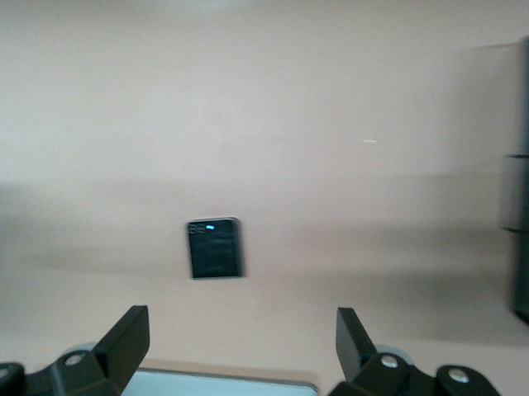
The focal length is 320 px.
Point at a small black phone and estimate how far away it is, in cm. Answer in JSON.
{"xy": [213, 238], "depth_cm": 44.7}
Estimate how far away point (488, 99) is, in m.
0.373
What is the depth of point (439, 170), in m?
0.389
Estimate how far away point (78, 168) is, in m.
0.476
